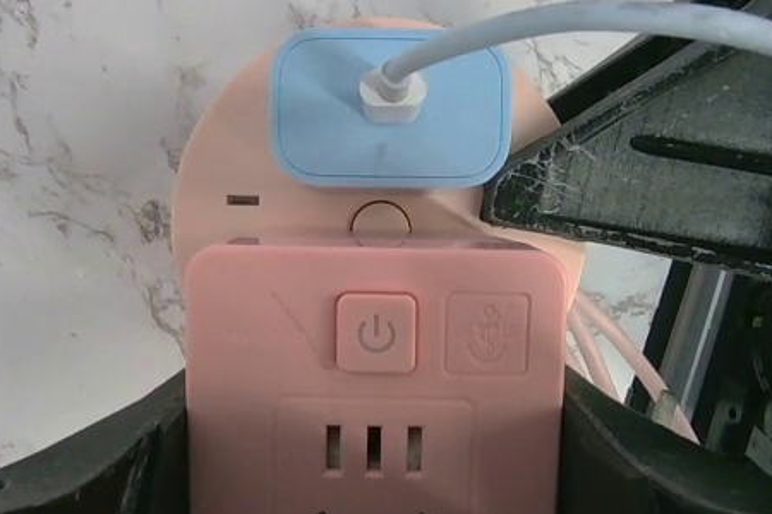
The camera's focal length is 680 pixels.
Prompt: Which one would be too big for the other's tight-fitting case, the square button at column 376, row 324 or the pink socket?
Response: the pink socket

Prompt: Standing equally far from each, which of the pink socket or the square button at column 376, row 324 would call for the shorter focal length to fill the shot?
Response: the pink socket

